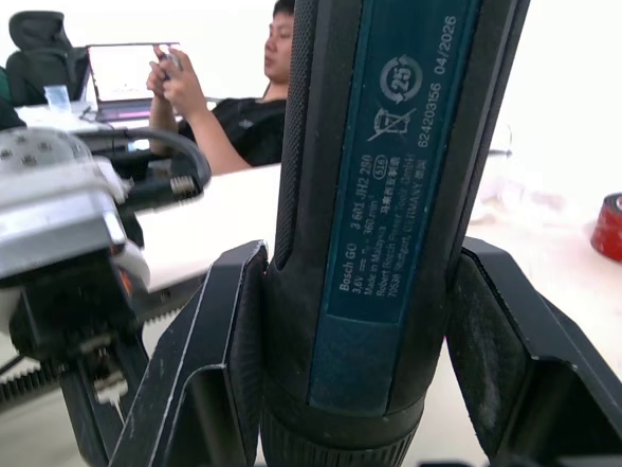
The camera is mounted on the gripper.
Q1. Which object has the greater depth, the spot at pixel column 208, row 113 or the spot at pixel column 22, row 252?
A1. spot at pixel column 208, row 113

Q2. From the spot at pixel column 236, row 276, how far is the spot at pixel column 208, row 113? (in m) Just the number.
A2. 0.893

Q3. Compute the norm of the vector from the spot at pixel column 37, row 143 to the spot at pixel column 347, row 203. (in m) Just the number.
A3. 0.162

Q4. Camera-to-spot at pixel column 236, row 276 range? (in m) Just the number.
A4. 0.075

